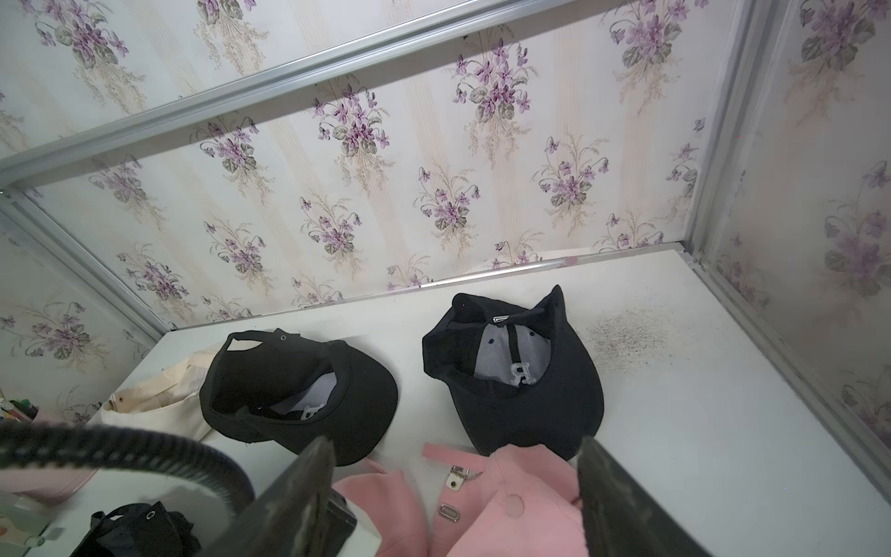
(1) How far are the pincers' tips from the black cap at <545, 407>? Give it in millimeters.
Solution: About 310 millimetres.
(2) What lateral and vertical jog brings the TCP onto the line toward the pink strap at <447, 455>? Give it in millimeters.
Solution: 4 millimetres left / 265 millimetres down.
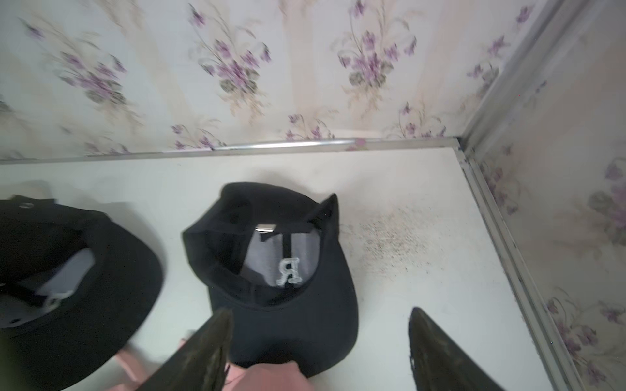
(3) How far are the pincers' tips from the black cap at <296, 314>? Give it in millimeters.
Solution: About 180 millimetres.
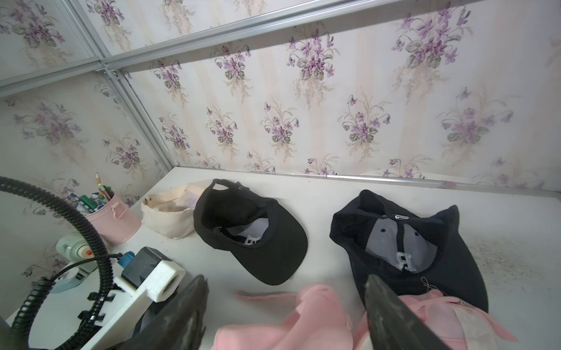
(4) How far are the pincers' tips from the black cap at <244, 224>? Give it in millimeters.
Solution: About 420 millimetres.
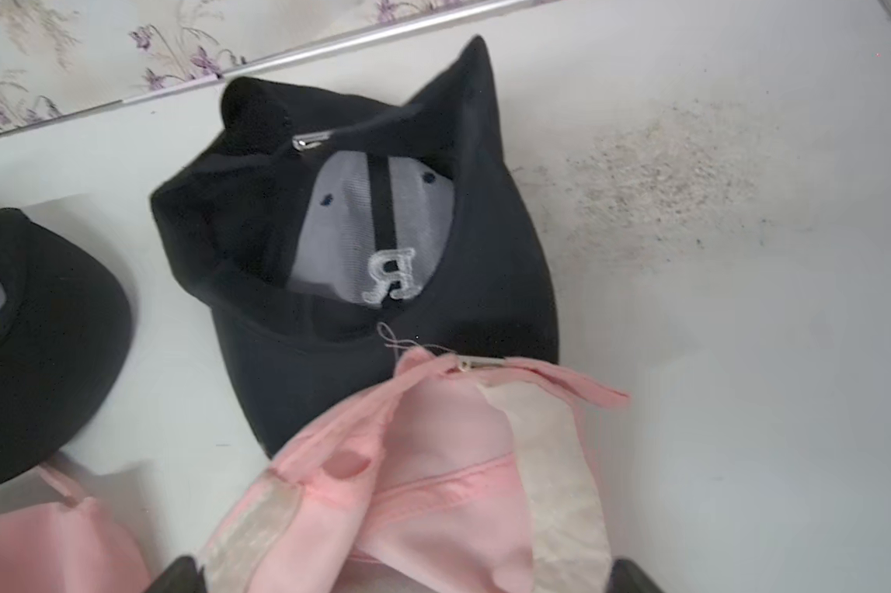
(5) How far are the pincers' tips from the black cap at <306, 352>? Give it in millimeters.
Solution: About 188 millimetres.
